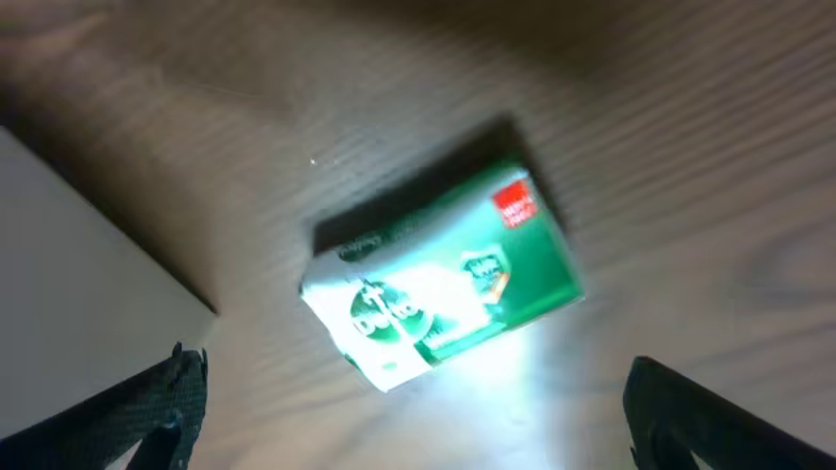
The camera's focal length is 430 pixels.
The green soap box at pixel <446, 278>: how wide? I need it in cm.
5.1 centimeters
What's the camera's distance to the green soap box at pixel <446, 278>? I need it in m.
0.139 meters
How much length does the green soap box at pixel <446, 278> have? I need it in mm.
86 millimeters
